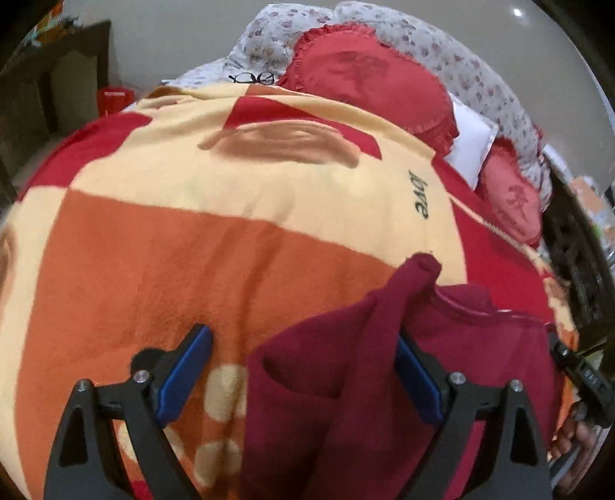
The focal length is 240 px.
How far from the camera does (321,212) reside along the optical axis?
139 millimetres

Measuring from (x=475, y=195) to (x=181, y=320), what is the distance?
1.286 ft

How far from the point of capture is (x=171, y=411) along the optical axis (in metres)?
0.062

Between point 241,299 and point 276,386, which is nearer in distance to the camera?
point 276,386

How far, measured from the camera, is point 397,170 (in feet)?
0.592

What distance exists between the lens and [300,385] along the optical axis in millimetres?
90

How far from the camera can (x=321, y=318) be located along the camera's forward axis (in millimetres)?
101

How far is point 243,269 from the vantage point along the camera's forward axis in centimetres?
11.6

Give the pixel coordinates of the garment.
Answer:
(384, 385)

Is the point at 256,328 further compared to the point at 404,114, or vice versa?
the point at 404,114

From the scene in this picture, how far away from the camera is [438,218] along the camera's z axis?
0.175 m

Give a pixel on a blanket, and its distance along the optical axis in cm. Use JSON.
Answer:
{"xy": [162, 262], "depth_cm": 11.0}

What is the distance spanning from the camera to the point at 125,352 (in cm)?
9.2

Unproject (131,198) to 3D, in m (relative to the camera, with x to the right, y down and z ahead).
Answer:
(-0.106, -0.041, 0.119)

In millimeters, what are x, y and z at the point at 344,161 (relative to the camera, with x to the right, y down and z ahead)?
(36, -77, 164)

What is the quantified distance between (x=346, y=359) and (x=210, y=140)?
0.197m

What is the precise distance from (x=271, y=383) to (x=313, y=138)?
18.0 cm

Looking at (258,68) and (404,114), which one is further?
(258,68)

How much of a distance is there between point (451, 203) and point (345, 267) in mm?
174
